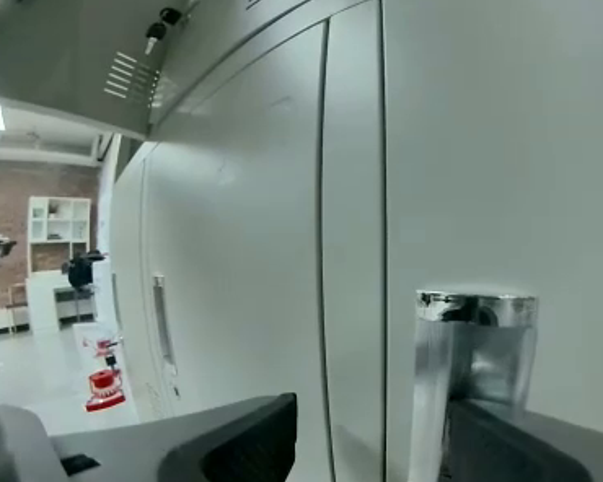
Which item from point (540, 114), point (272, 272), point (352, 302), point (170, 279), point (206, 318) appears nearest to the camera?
point (540, 114)

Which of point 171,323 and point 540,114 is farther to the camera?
point 171,323

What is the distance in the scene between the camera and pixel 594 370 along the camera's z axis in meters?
0.033

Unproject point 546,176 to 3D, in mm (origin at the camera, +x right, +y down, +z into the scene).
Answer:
(71, -23, 50)

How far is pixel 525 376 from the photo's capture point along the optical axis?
0.050 meters

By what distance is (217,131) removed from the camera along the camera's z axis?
0.574 ft

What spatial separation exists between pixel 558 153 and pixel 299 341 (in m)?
0.131

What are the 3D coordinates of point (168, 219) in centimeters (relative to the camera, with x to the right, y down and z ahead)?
(-12.4, -2.2, 23.1)

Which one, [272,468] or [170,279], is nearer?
[272,468]

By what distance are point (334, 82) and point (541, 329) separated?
13.0cm

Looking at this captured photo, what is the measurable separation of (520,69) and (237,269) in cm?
16.5

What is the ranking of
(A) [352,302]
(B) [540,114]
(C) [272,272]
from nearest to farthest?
(B) [540,114] < (A) [352,302] < (C) [272,272]

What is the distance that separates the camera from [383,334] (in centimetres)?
8.6

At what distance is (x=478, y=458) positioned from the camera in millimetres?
42

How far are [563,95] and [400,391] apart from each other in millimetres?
124

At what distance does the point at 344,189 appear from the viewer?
0.101 metres

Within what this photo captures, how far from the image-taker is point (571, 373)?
0.039 meters

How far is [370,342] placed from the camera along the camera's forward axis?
3.53 inches

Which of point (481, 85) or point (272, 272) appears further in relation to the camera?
point (272, 272)

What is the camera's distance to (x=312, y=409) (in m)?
0.111

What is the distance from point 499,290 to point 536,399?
0.041 metres

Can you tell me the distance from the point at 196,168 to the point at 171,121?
100 mm

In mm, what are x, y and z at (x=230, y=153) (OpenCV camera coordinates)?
(-46, -55, 160)
